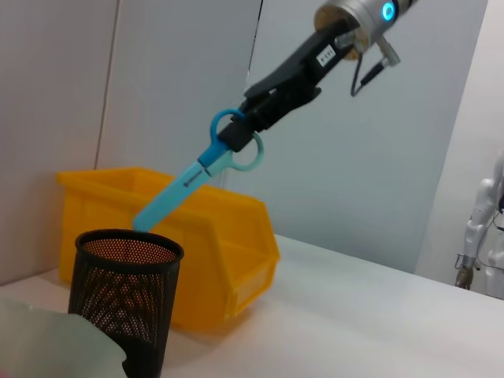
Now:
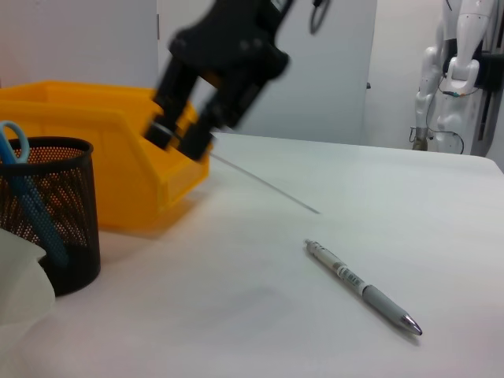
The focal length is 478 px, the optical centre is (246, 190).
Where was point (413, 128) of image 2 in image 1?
[461, 255]
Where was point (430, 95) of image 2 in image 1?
[482, 226]
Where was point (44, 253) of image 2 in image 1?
[125, 356]
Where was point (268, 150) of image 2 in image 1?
[324, 262]
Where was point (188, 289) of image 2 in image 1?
out of view
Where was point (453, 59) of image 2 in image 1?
out of view
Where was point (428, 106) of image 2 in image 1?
[479, 237]
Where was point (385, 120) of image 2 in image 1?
[432, 241]
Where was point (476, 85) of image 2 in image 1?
out of view
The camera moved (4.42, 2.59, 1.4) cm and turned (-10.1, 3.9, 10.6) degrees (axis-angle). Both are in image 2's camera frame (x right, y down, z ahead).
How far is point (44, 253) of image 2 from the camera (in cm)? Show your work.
Match in image 1: (125, 356)
Lens distortion: small
Corrected for the turn = (125, 356) rotated by (10.1, -3.9, -10.6) degrees = (121, 290)
Parallax in x = 121 - 44 = 77 px
Pixels from centre = 121 - 246 = -125 px
Depth = (focal length * move right - pixels from centre * move ahead) / parallax = (478 * 4.42 - (-125) * 1.4) / 77 = (2112.76 - (-175)) / 77 = 2287.76 / 77 = 29.7 cm
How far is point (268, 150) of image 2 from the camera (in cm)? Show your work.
Match in image 1: (324, 262)
Lens distortion: small
Corrected for the turn = (324, 262) rotated by (10.1, -3.9, -10.6) degrees = (294, 165)
Parallax in x = 294 - 268 = 26 px
Pixels from centre = 294 - 246 = 48 px
Depth = (focal length * move right - pixels from centre * move ahead) / parallax = (478 * 4.42 - 48 * 1.4) / 26 = (2112.76 - 67.2) / 26 = 2045.56 / 26 = 78.7 cm
